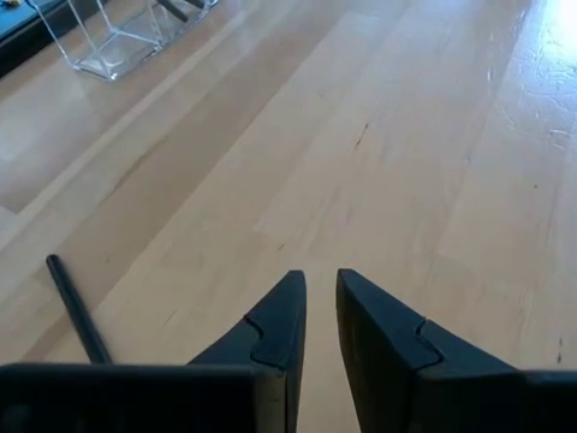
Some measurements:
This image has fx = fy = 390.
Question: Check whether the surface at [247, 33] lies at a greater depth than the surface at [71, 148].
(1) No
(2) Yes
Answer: 2

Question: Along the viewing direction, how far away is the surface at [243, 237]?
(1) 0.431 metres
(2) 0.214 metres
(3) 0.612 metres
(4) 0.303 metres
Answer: 2

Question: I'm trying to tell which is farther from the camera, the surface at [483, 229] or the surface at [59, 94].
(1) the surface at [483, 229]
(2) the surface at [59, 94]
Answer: 2

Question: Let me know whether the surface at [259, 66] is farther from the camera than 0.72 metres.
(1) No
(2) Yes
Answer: 1

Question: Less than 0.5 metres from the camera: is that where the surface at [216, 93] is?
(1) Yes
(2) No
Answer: 1

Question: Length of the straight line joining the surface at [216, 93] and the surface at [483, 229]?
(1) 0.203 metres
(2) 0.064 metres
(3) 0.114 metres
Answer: 1

